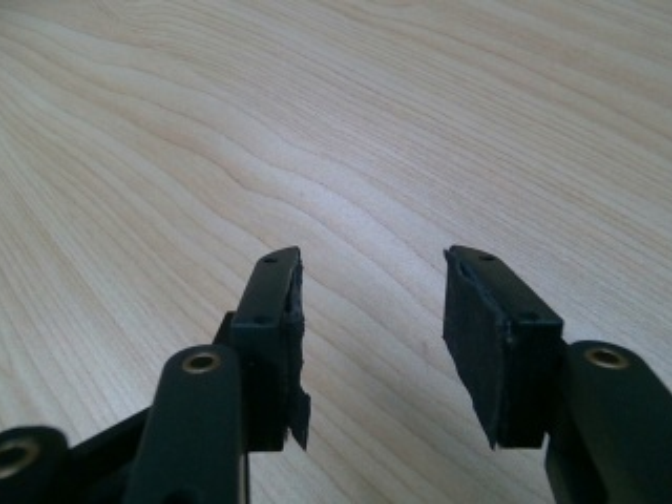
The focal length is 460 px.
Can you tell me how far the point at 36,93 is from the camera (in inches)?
9.24

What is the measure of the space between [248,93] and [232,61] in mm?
26

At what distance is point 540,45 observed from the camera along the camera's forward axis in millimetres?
201

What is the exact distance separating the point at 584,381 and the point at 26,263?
199 mm

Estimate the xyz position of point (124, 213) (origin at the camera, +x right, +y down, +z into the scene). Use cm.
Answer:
(-8.7, -1.6, 18.8)

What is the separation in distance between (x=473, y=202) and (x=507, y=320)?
0.341 feet

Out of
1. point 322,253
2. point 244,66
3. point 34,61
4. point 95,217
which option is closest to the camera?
point 322,253

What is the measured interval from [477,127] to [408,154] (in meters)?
0.031

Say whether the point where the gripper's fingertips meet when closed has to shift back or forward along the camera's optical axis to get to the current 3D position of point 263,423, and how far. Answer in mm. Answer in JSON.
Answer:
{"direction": "back", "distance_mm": 39}

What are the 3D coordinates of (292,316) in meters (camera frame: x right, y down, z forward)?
(-0.007, 0.011, 0.078)

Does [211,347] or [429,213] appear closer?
[211,347]

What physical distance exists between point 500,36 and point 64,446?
223 mm

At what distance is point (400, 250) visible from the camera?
0.531 feet

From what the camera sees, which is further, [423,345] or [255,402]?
[423,345]

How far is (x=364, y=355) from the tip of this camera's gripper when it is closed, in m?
0.043

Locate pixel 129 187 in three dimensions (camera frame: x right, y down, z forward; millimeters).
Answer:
(-88, -27, 194)

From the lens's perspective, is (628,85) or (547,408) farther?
(628,85)

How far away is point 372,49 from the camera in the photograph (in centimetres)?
21.5

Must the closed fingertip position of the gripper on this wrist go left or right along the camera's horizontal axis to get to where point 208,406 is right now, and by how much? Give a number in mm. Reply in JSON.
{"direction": "left", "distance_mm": 25}

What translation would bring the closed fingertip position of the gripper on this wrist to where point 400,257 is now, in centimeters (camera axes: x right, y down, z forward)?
(1.4, -0.5, 4.8)

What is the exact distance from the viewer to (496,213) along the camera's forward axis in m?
0.164

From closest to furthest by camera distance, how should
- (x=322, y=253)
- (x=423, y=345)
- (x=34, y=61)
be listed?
1. (x=423, y=345)
2. (x=322, y=253)
3. (x=34, y=61)

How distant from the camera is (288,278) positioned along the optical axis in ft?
0.288

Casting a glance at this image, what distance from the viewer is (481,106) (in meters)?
0.189

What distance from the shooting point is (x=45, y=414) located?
150 mm

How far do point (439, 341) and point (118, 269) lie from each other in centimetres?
12.2

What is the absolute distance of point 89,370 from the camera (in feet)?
0.512
